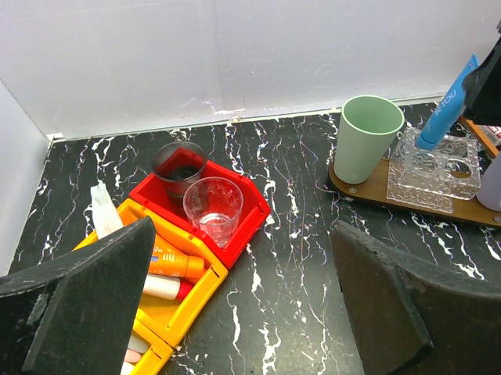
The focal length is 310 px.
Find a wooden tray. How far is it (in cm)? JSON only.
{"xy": [468, 211], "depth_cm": 48.1}
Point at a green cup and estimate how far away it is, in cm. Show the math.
Location: (371, 123)
Edge pixels: (336, 173), (383, 98)
Size in pixels = √((383 - 336)² + (173 - 98)²) = 89 px
True size ≈ 13.6 cm
Depth = focal length · true size / size in pixels = 310 · 13.6 / 89 = 47.4 cm
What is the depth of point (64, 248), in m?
0.496
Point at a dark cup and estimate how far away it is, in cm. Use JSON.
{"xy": [180, 162], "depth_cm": 49.9}
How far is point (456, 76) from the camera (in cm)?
69.9
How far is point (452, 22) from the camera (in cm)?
59.7
